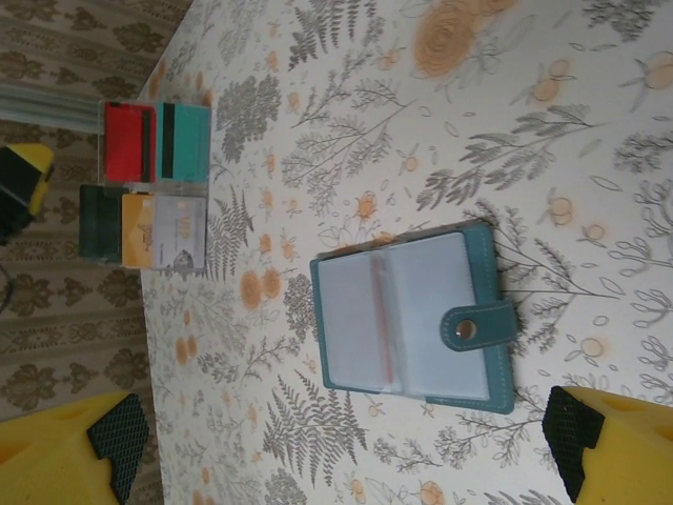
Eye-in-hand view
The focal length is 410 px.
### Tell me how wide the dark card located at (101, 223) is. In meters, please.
Looks like 0.048 meters.

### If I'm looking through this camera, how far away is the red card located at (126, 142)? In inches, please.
Approximately 19.1 inches.

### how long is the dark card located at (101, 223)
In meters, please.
Maybe 0.089 meters.

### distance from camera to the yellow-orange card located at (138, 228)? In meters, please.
0.481 meters.

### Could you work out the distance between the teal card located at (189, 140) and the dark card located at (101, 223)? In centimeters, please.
roughly 15.0 centimeters

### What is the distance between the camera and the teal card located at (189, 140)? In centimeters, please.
It's about 47.9 centimeters away.

